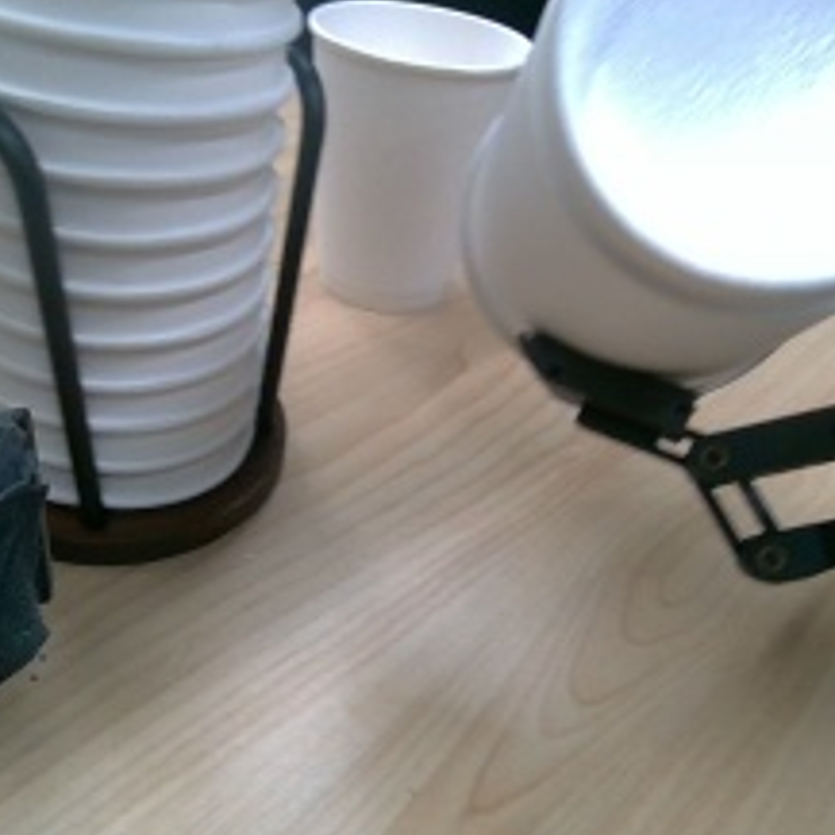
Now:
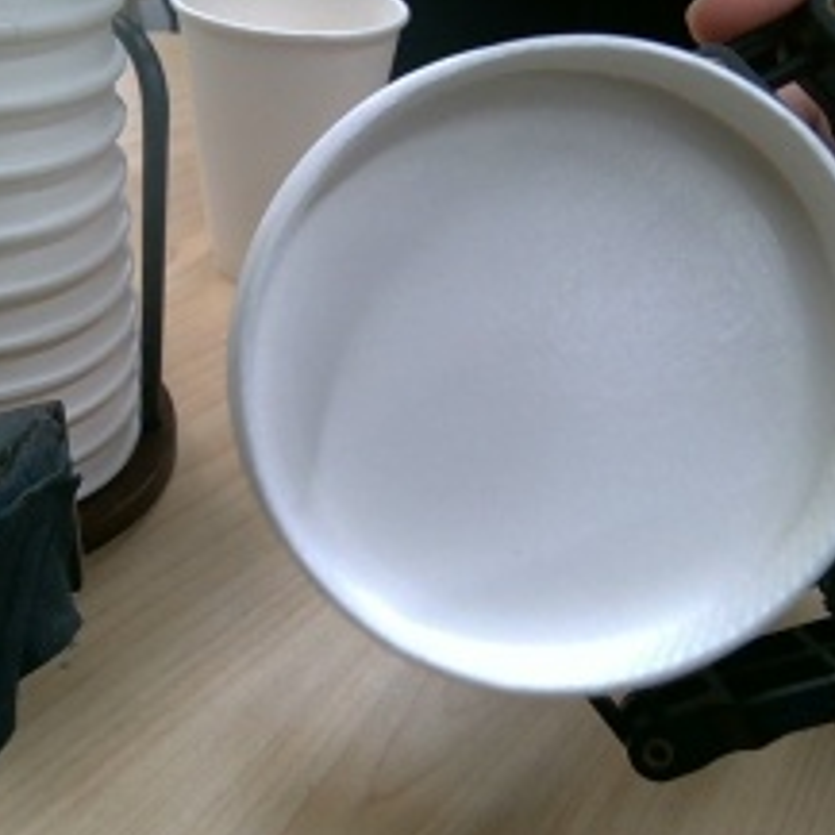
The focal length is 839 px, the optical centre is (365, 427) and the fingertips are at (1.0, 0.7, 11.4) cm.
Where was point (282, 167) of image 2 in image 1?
[401, 192]
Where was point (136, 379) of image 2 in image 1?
[258, 383]
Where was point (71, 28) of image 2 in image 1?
[261, 49]
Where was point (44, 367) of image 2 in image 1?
[186, 364]
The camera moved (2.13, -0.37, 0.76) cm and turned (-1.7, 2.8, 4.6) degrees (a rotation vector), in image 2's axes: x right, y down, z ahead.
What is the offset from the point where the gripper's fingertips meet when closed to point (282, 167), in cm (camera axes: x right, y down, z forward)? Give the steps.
Same point in image 1: (401, 192)
Lens distortion: small
Without the rotation = (401, 192) rotated by (1.7, -2.8, -4.6) degrees = (340, 165)
Disparity in x = 340 - 282 = 58 px
Pixels from centre = 340 - 365 = -25 px
Depth = (focal length * move right - pixels from centre * move ahead) / disparity = (839 * 2.13 - (-25) * 0.76) / 58 = (1787.07 - (-19)) / 58 = 1806.07 / 58 = 31.1 cm
Right of the camera = (x - centre x) * depth / focal length = (282 - 365) * 31.1 / 839 = -3.1 cm
Down from the camera = (y - centre y) * depth / focal length = (167 - 427) * 31.1 / 839 = -9.6 cm
Offset = (right, down, depth) - fingertips = (-3.1, -9.6, 31.1) - (1.0, 0.7, 11.4) = (-4.1, -10.3, 19.7) cm
Would the fingertips close on that exact spot? no
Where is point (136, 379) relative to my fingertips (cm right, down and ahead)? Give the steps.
Same point in image 1: (258, 383)
Lens distortion: small
Without the rotation = (258, 383) rotated by (1.7, -2.8, -4.6) degrees = (212, 368)
Disparity in x = 212 - 136 = 76 px
Pixels from centre = 212 - 365 = -153 px
Depth = (focal length * move right - pixels from centre * move ahead) / disparity = (839 * 2.13 - (-153) * 0.76) / 76 = (1787.07 - (-116.28)) / 76 = 1903.35 / 76 = 25.0 cm
Right of the camera = (x - centre x) * depth / focal length = (136 - 365) * 25.0 / 839 = -6.8 cm
Down from the camera = (y - centre y) * depth / focal length = (379 - 427) * 25.0 / 839 = -1.4 cm
Offset = (right, down, depth) - fingertips = (-6.8, -1.4, 25.0) - (1.0, 0.7, 11.4) = (-7.8, -2.1, 13.6) cm
Would the fingertips close on that exact spot? no
